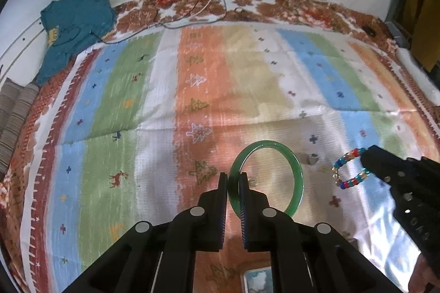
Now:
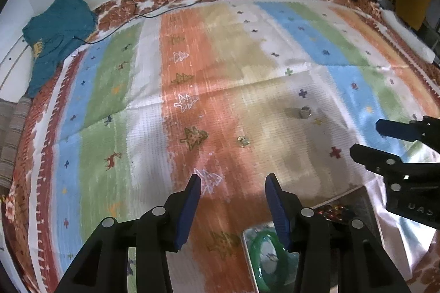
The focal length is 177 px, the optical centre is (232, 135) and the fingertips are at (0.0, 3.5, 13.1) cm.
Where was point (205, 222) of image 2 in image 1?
[207, 255]
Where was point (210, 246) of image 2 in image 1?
[208, 277]
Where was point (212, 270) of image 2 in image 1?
out of view
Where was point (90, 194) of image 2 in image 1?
[91, 208]
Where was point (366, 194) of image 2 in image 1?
[356, 243]
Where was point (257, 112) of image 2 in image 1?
[268, 154]
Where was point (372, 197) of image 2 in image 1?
[361, 245]
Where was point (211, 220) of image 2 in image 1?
[212, 254]
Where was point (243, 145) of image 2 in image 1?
[251, 186]
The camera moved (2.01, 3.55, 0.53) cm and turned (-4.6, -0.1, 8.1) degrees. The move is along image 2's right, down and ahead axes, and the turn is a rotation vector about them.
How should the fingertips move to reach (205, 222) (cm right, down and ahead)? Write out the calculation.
Match in image 1: (207, 255)
Lens distortion: large, but it mostly cancels out here
Corrected for the turn = (207, 255) rotated by (4.6, 0.1, -8.1) degrees = (224, 237)
Disparity in x = 224 - 205 = 19 px
Pixels from centre = 224 - 232 = -8 px
Depth = (focal length · move right - pixels from centre · move ahead) / disparity = (177 · 2.01 - (-8) · 0.53) / 19 = (355.77 - (-4.24)) / 19 = 360.01 / 19 = 18.9 cm
Right of the camera ≈ -3.2 cm
Down from the camera ≈ 10.2 cm
Offset = (right, down, depth) - fingertips = (-3.2, 10.2, 18.9) - (0.0, 3.5, 13.1) = (-3.2, 6.7, 5.8) cm
Between the fingers? no
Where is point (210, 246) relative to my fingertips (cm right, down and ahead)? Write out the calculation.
Match in image 1: (208, 277)
Lens distortion: too large to triangulate
Estimated depth ≈ 17.4 cm
Right of the camera ≈ -2.6 cm
Down from the camera ≈ 12.8 cm
Offset = (right, down, depth) - fingertips = (-2.6, 12.8, 17.4) - (0.0, 3.5, 13.1) = (-2.6, 9.3, 4.3) cm
Between the fingers? no
